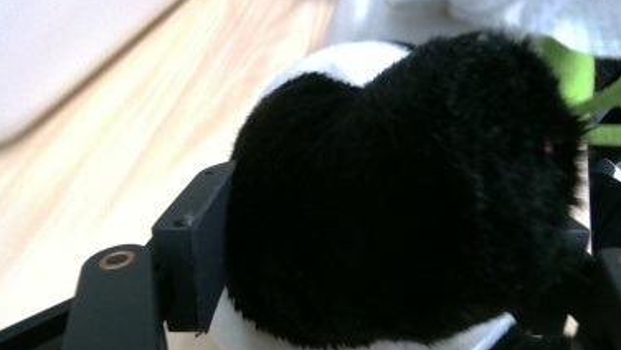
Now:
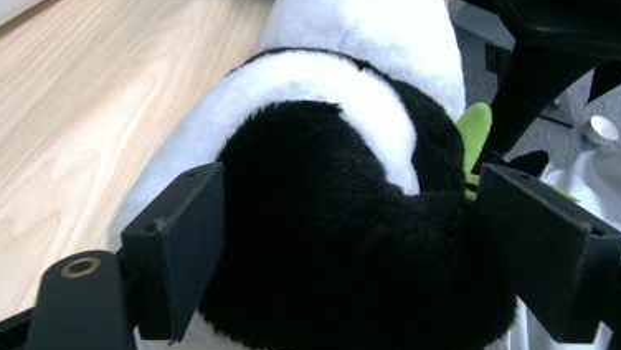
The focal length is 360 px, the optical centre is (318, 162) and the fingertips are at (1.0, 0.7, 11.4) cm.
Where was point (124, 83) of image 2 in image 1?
[238, 103]
